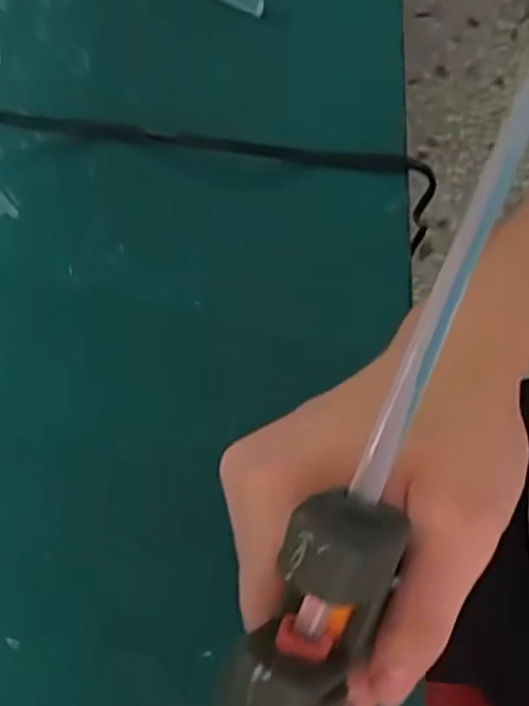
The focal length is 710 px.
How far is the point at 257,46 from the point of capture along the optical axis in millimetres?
372

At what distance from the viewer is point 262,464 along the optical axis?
19.9cm

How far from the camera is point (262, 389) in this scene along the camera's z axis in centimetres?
30.3

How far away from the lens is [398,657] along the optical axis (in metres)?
0.180

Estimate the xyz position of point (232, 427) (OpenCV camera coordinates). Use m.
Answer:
(-0.013, 0.034, 0.299)

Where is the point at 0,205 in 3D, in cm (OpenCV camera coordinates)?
(-11.7, -6.2, 33.6)

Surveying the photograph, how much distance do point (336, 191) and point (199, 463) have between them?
13.9 cm

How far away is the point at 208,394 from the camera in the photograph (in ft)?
0.984

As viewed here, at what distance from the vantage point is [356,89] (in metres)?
0.361

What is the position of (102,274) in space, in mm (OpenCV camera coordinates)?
(-70, -31, 320)

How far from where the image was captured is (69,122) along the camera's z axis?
0.345 metres

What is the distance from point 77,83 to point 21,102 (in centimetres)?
2.7

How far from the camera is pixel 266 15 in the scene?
14.63 inches

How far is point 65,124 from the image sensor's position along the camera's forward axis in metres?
0.345
